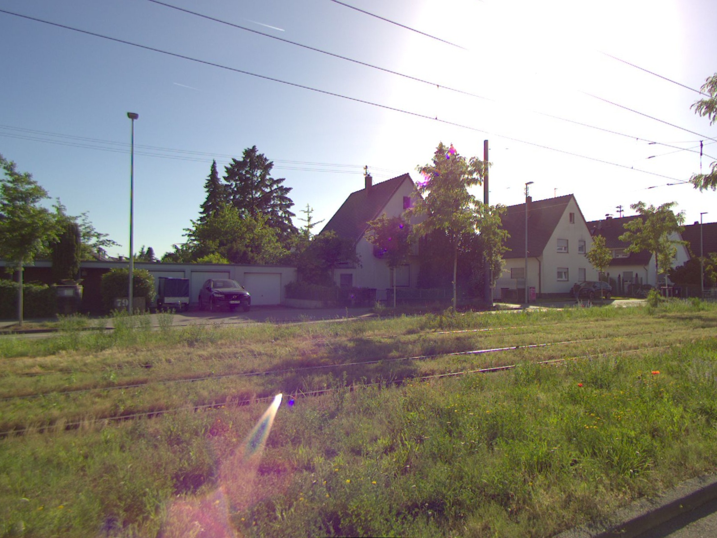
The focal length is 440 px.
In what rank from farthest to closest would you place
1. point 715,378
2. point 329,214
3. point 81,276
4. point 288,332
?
point 329,214
point 81,276
point 288,332
point 715,378

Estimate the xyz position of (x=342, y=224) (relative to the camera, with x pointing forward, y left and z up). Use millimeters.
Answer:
(35513, 1306, 3391)

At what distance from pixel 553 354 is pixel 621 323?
21.3 ft

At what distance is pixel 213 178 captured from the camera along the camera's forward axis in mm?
48121

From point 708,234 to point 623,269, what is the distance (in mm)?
21087

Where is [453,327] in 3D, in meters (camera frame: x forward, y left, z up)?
(11.89, -2.58, -1.51)

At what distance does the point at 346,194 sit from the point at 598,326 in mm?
31306

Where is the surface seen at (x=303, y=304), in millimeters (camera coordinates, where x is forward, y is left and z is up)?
(24049, 2985, -1871)

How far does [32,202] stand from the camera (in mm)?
16057

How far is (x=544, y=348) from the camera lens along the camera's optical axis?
835 centimetres

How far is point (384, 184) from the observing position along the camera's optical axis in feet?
114

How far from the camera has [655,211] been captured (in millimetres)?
23541

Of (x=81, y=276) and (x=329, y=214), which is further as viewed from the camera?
(x=329, y=214)

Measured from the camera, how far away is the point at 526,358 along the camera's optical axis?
21.6ft

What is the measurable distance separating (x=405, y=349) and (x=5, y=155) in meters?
15.1

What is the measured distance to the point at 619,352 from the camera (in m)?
7.52

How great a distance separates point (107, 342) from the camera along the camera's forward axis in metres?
9.10

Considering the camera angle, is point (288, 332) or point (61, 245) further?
point (61, 245)

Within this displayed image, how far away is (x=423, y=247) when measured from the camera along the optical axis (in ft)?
105

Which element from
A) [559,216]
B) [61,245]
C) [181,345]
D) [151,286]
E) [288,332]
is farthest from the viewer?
[559,216]

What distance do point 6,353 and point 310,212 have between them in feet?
159

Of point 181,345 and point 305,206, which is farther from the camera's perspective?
point 305,206

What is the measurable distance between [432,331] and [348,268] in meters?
20.9
